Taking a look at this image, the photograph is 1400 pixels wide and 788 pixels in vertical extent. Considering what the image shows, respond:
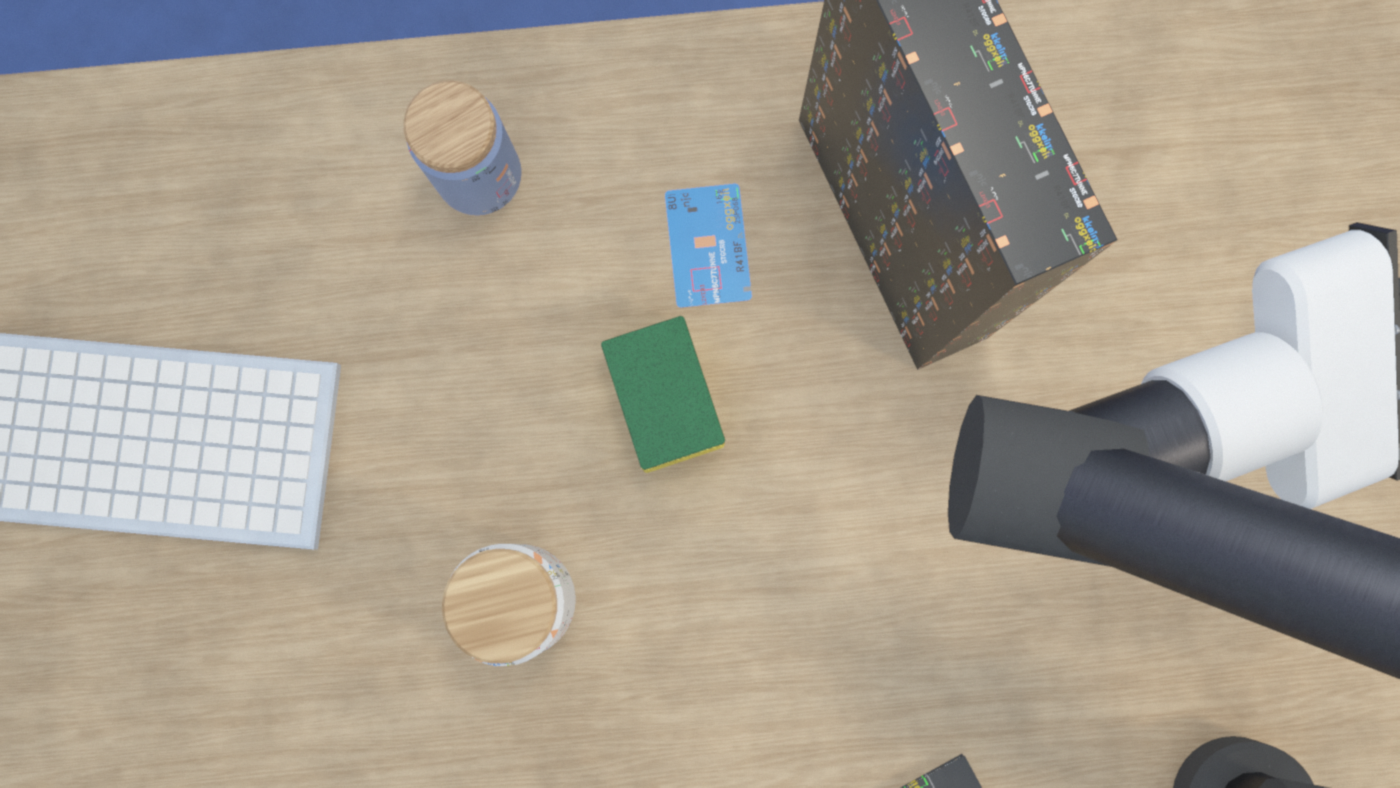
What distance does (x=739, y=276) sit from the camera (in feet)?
2.954

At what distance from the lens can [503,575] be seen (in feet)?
2.556

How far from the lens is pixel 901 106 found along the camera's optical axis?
661 mm

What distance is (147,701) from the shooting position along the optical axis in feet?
2.842

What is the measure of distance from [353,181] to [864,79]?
400 millimetres

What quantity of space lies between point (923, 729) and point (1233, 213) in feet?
1.406

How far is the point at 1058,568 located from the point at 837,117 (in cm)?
34.6

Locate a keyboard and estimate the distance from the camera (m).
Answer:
(165, 440), 0.874 m

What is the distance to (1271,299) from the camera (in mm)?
587

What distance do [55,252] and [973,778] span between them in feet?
2.437

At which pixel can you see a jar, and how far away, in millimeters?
(462,147), 798 millimeters

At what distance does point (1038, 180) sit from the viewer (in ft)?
2.011

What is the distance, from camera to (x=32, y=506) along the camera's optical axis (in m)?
0.866

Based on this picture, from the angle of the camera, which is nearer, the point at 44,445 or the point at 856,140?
the point at 856,140

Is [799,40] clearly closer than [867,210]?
No

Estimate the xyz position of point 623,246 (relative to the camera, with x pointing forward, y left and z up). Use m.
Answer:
(0.904, 0.055, 0.106)

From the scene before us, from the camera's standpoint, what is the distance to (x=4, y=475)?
871mm

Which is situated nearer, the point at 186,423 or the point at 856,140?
the point at 856,140

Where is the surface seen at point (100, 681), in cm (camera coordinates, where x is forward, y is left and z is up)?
(86.8, 41.3, -19.8)
